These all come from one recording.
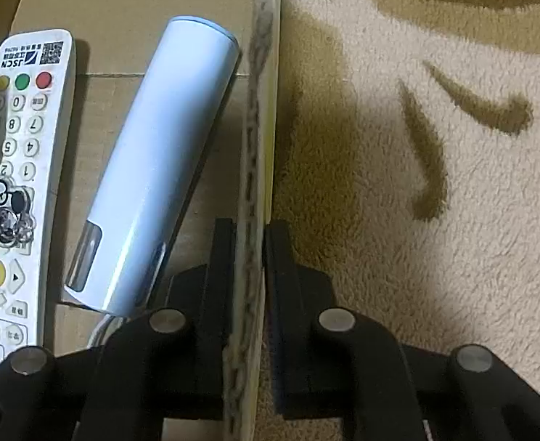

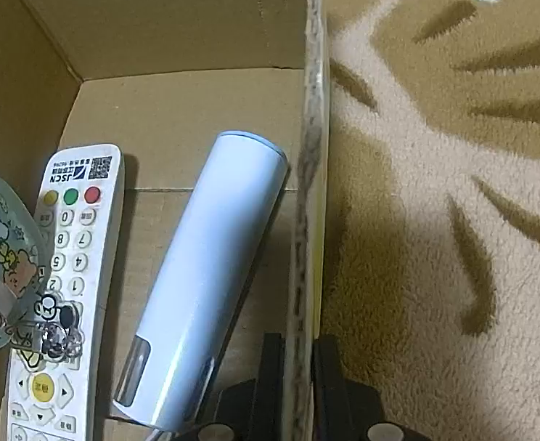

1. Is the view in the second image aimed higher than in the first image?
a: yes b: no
a
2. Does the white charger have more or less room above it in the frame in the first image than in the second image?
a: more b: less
b
